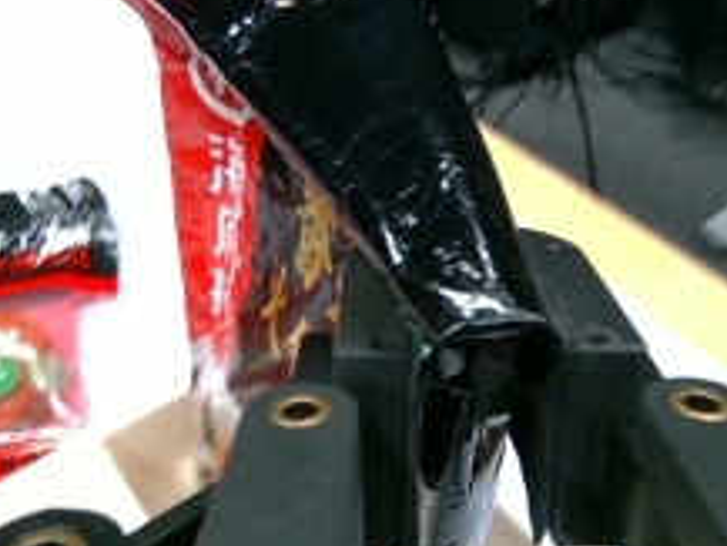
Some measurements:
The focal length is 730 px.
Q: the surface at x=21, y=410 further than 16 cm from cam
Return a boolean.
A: True
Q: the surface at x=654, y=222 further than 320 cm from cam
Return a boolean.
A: False
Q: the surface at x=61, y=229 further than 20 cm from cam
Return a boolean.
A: True
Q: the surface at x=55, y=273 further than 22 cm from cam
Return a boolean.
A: True
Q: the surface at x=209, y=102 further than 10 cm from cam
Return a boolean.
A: True
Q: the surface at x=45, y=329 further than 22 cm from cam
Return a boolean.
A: True
